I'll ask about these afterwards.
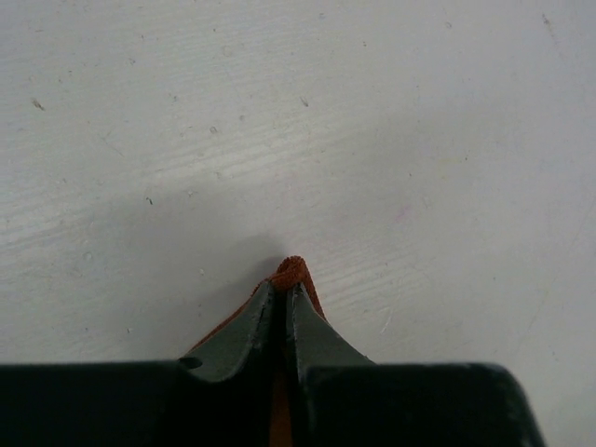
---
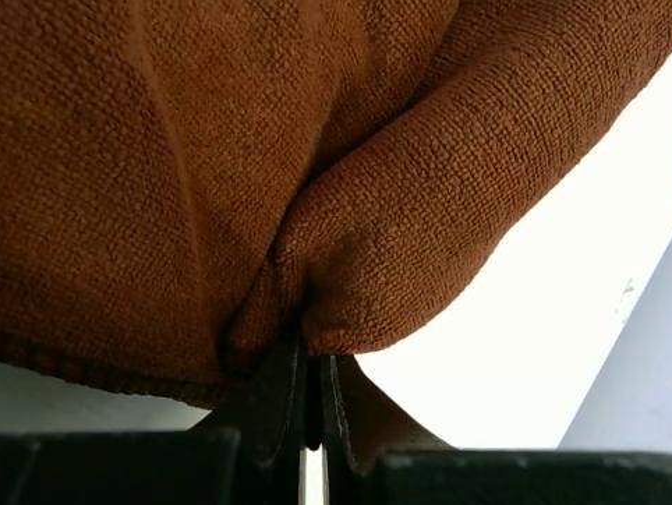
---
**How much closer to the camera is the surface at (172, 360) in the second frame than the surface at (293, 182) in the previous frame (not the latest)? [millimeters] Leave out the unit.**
51

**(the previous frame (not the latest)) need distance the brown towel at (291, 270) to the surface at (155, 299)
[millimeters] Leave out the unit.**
59

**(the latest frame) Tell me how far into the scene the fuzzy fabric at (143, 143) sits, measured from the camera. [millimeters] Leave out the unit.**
90

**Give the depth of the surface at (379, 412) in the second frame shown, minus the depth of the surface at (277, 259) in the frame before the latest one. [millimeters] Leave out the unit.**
-79

